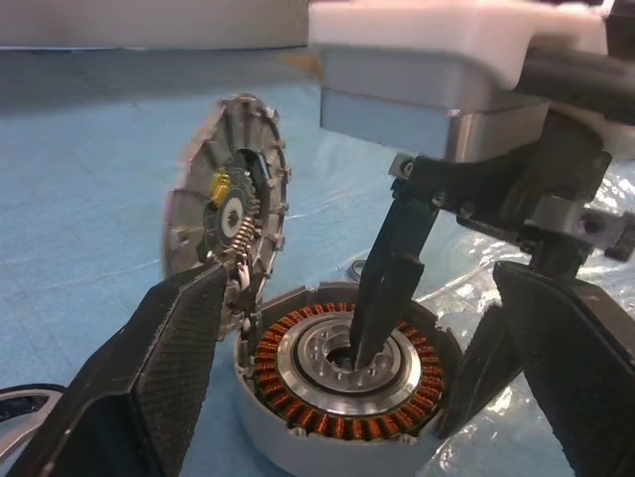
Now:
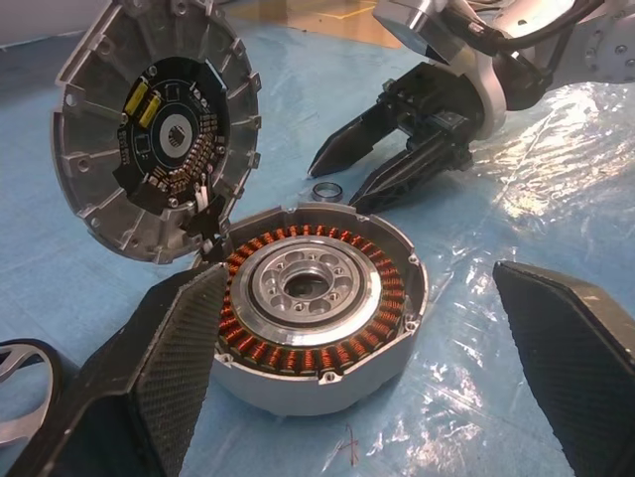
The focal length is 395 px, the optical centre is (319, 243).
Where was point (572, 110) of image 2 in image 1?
hidden
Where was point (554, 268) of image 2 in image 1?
hidden
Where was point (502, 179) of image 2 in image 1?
hidden
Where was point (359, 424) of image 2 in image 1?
out of view
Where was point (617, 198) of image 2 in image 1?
out of view
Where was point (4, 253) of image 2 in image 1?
[43, 270]
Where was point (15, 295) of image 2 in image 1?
[47, 319]
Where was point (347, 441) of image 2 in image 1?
out of view
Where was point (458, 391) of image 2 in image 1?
out of view
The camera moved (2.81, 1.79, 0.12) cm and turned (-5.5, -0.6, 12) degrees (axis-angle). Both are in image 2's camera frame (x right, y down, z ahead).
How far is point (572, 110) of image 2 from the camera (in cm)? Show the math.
In image 1: hidden, so can't triangulate
Estimated depth: about 35.4 cm
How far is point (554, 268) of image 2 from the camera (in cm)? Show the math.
In image 1: hidden, so can't triangulate
Estimated depth: about 20.3 cm
